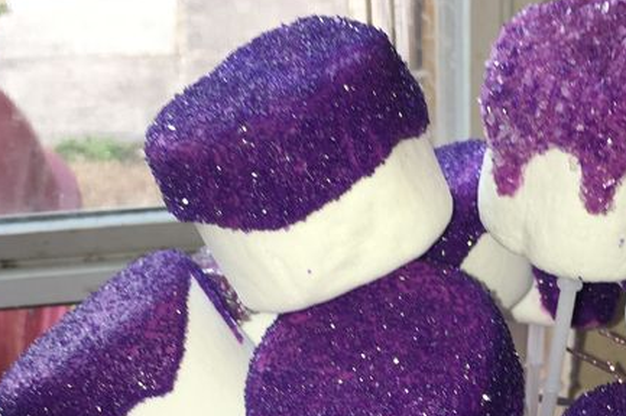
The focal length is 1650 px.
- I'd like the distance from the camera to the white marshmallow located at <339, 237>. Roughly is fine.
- ~35 cm.
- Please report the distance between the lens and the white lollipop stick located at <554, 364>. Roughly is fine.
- ~41 cm.
